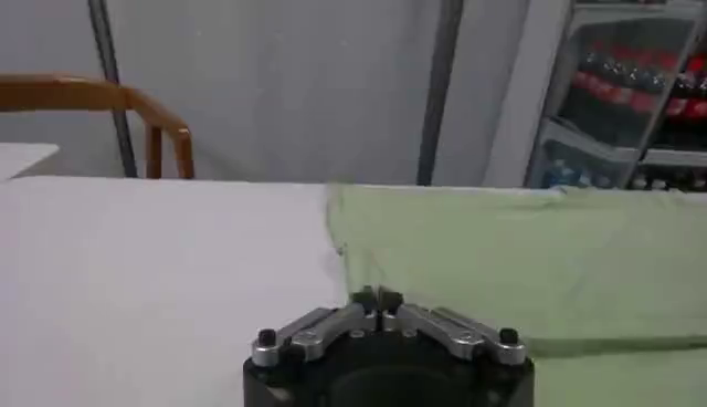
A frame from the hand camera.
**Could you estimate how far the spot at (562, 368) is from the camera? Roughly is fine.**
10 in.

**So which is further, the spot at (418, 206) or the spot at (135, 68)?**
The spot at (135, 68).

**How far does the camera sit from the spot at (291, 103)? Roughly is fine.**
56 in.

**please estimate depth for the spot at (603, 335)
Roughly is fine.**
10 in.

**Checking: how far is the spot at (653, 332) from my camera right now? Roughly is fine.**
11 in.

**Find the depth of the spot at (434, 59). Roughly is fine.**
56 in.

**need distance the spot at (291, 103) to the spot at (135, 68)
Roughly is fine.**
22 in.

**Based on this photo, what's the distance between the spot at (434, 59) and the spot at (603, 335)? Roughly is fine.**
53 in.

